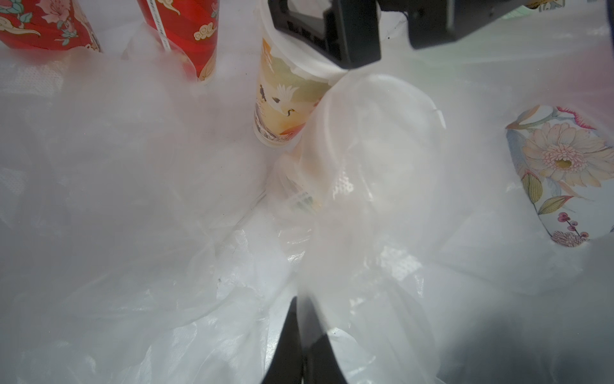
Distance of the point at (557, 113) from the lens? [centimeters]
It's about 44.0 cm away.
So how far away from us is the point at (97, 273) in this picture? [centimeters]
About 20.7 cm from the camera.
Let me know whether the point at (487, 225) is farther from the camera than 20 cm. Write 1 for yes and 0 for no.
1
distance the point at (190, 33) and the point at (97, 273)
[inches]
That's roughly 9.1 in.
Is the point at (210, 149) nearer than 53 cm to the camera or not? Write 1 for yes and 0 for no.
1
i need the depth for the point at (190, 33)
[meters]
I'd say 0.202 m.
